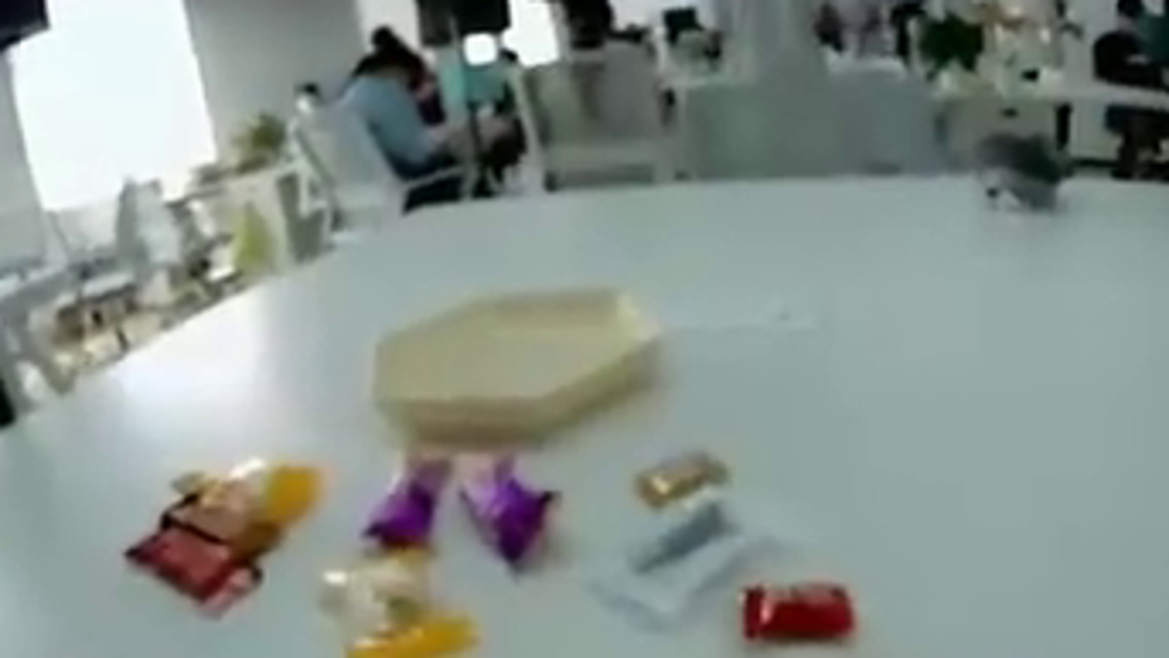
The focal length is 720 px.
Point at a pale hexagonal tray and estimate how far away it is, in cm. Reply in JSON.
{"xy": [499, 366], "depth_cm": 52.7}
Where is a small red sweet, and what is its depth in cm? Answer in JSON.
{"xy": [809, 611], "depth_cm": 24.1}
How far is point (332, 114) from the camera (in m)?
2.494
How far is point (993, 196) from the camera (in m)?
0.743
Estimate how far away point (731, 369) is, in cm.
46.8
